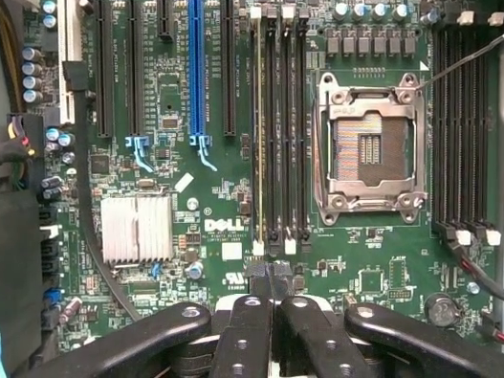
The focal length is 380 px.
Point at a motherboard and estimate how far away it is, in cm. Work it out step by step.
Location: (265, 129)
Endpoints: (47, 138), (496, 128)
Size in the image = √((496 − 47)² + (138 − 128)²) = 449 px
Actual size ≈ 30.6 cm
Distance = focal length × actual size / size in the image = 380 × 30.6 / 449 = 25.9 cm
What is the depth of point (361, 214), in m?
0.26
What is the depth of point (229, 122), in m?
0.25
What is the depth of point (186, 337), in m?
0.09
